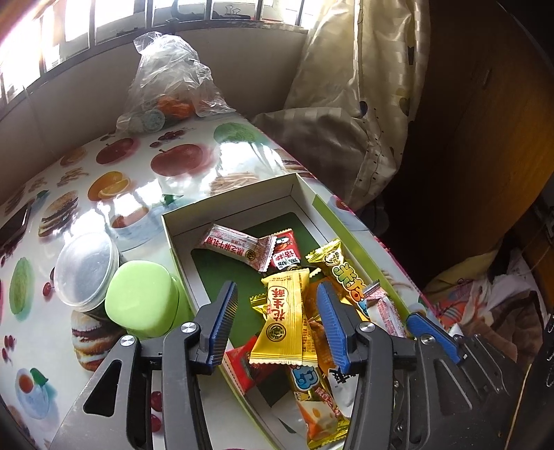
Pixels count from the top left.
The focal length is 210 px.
how much farther is the spot at (272, 162) compared to the shallow white cardboard box at (229, 203)

8.5 cm

How far is the shallow white cardboard box at (229, 203) from the spot at (272, 162)?

11.9 cm

Distance of the spot at (339, 80) from camera < 90 cm?

yes

Is the spot at (398, 300) at a shallower depth than the spot at (315, 144)?

yes

How far from the camera would you say the spot at (373, 69) is?

36.7 cm

